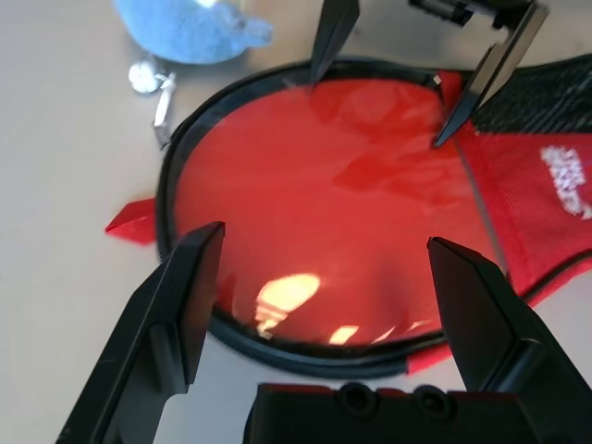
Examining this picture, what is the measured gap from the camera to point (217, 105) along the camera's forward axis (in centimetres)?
22.5

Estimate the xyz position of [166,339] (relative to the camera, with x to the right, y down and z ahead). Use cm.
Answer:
(-2.8, 2.5, 7.9)

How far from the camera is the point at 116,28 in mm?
300

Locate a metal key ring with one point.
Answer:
(152, 79)

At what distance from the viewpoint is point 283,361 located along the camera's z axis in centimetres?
15.2

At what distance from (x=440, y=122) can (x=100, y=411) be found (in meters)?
0.22

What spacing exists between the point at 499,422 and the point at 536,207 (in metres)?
0.16

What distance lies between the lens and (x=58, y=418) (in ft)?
0.56

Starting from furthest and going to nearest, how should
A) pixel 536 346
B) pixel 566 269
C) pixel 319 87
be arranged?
pixel 319 87 > pixel 566 269 > pixel 536 346

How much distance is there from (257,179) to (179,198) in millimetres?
44

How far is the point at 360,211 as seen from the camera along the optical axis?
194mm

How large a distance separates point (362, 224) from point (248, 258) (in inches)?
2.40

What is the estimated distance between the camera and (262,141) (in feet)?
0.71

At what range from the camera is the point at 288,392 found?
0.06 meters

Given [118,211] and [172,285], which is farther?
[118,211]

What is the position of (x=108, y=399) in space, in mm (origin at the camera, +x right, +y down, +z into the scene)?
(-32, 30, 61)

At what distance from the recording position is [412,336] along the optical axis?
0.519 ft
